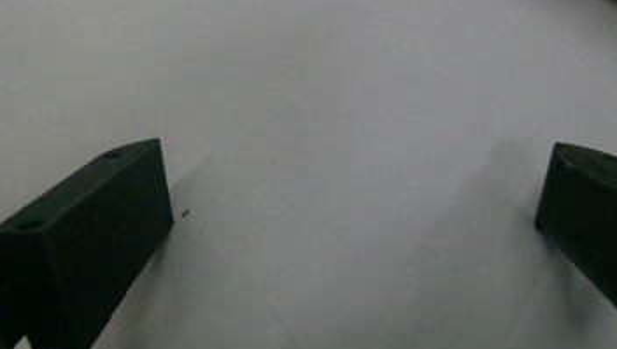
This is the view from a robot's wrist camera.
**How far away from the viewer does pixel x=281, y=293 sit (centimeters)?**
Around 9.2cm.

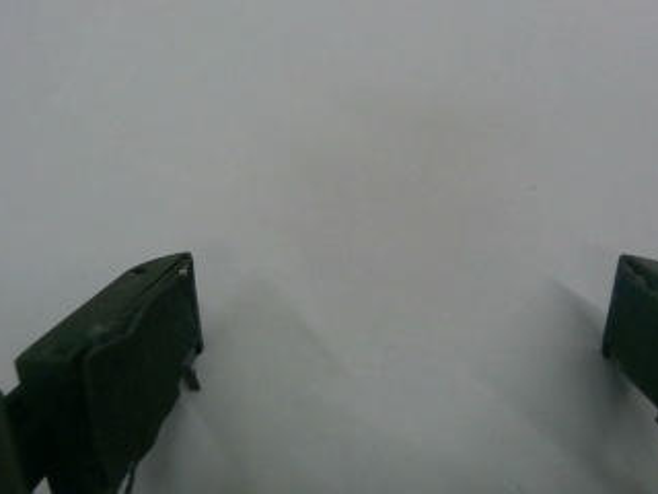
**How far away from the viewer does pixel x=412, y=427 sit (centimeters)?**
Around 9.2cm.

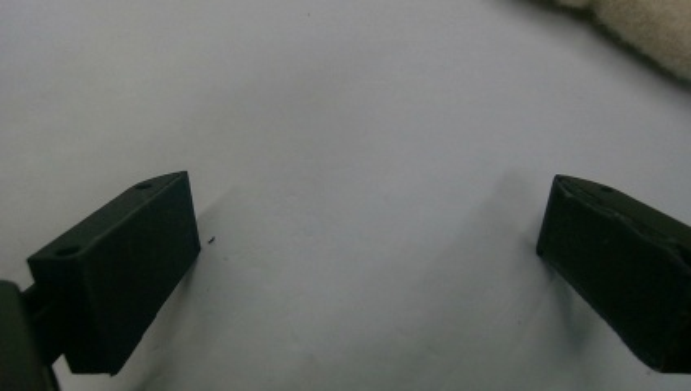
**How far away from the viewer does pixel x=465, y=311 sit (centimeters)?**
Around 9.1cm.

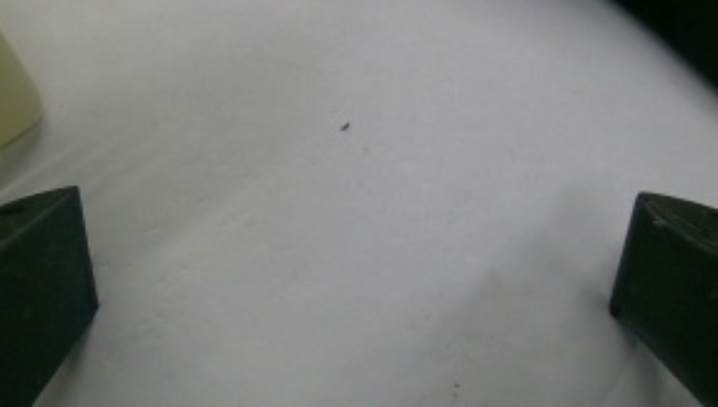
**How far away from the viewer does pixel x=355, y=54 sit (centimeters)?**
Around 12.0cm.

